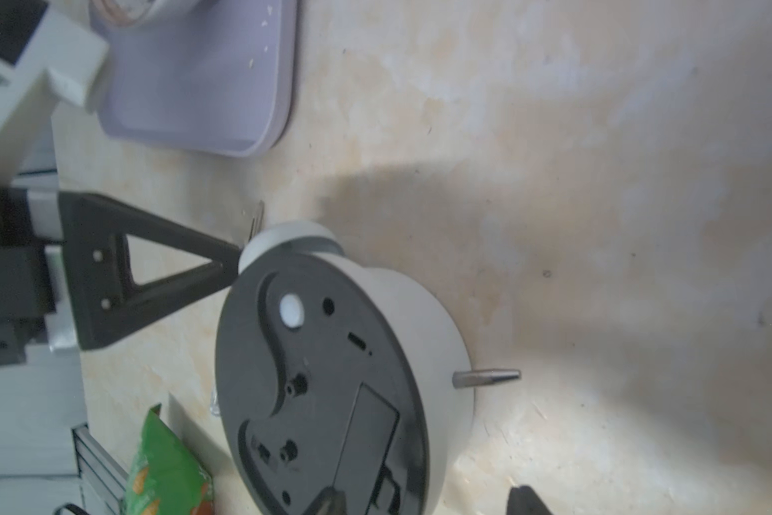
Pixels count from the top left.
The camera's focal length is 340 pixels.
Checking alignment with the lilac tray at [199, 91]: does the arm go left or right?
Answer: Left.
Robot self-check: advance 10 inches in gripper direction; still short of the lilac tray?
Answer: Nope.
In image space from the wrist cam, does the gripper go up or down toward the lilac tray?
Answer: Up.
